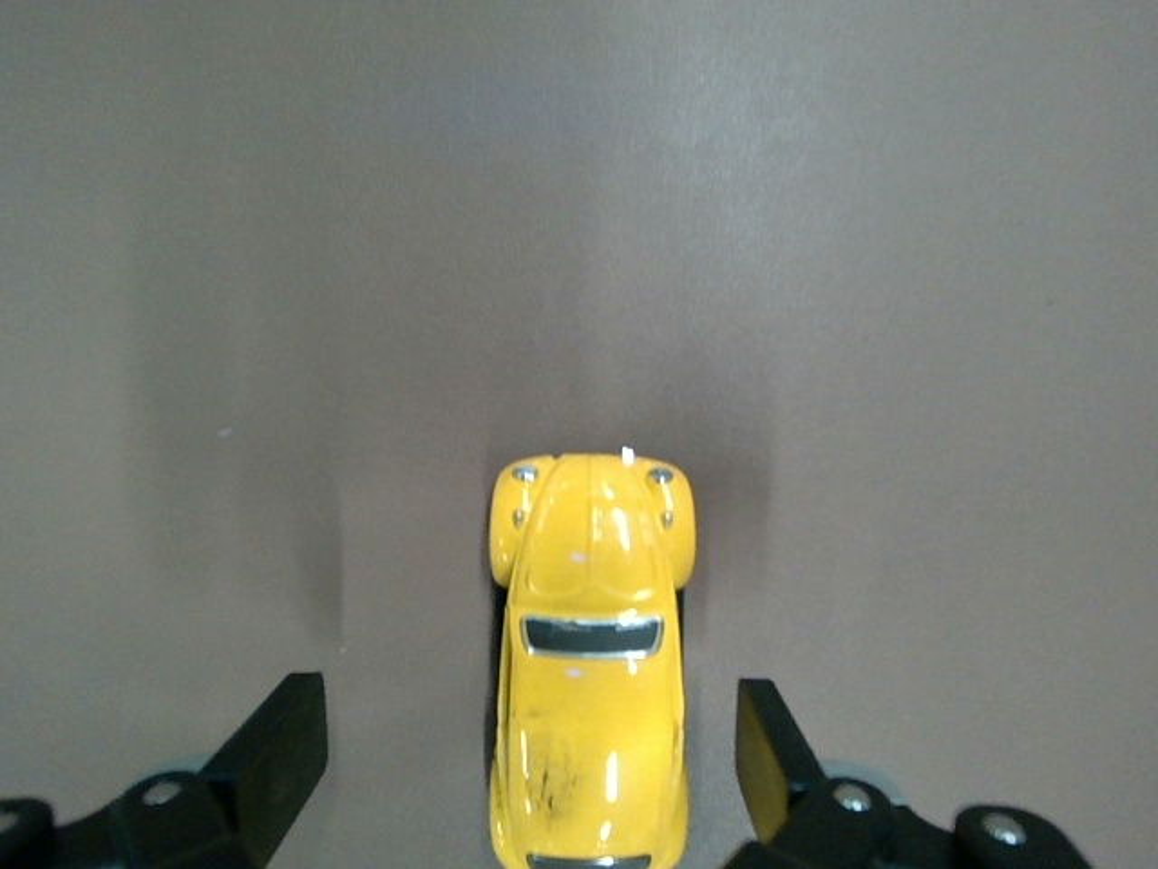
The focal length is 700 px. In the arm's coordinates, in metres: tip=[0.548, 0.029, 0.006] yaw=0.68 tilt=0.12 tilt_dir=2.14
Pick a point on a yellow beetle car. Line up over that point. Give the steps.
Yellow beetle car: pixel (590, 679)
Going straight down, the gripper lands at: (537, 692)
Offset right in the image ~ 0.012 m
Offset up in the image ~ 0.011 m
Image right, in the arm's axes = (cos(yaw), sin(yaw)) = (cos(0.68), sin(0.68)) = (0.778, 0.629)
Image up, in the arm's axes = (-sin(yaw), cos(yaw)) = (-0.629, 0.778)
Move = offset right * image right + offset up * image up = 0.012 * (0.778, 0.629) + 0.011 * (-0.629, 0.778) = (0.002, 0.016) m
Target = tip + move = (0.548, 0.029) + (0.002, 0.016) = (0.550, 0.045) m
Length of the move = sqrt(0.002**2 + 0.016**2) = 0.016 m
Already lined up (within 0.02 m)? 0.016 < 0.02, so yes
